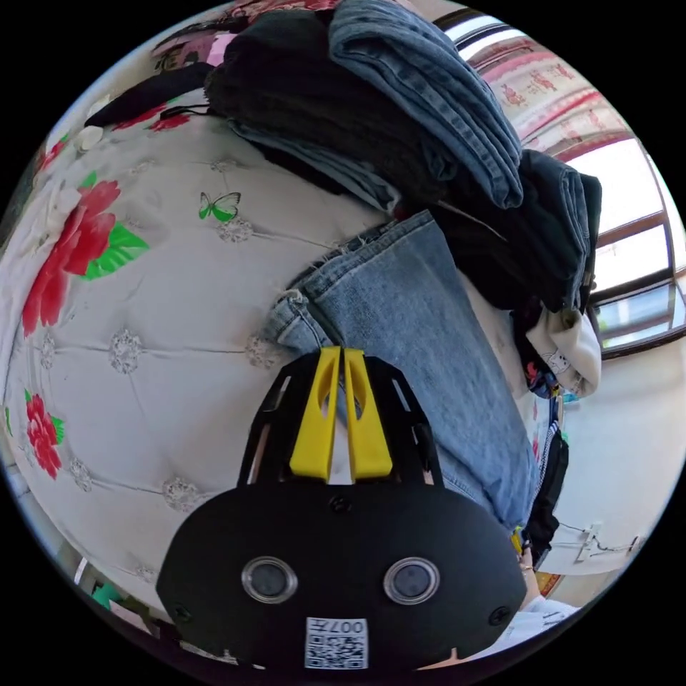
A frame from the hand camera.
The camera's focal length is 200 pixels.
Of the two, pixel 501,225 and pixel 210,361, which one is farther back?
pixel 501,225
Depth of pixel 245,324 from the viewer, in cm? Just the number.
15.5
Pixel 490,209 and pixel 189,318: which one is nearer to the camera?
pixel 189,318
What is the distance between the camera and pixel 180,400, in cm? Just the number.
12.1
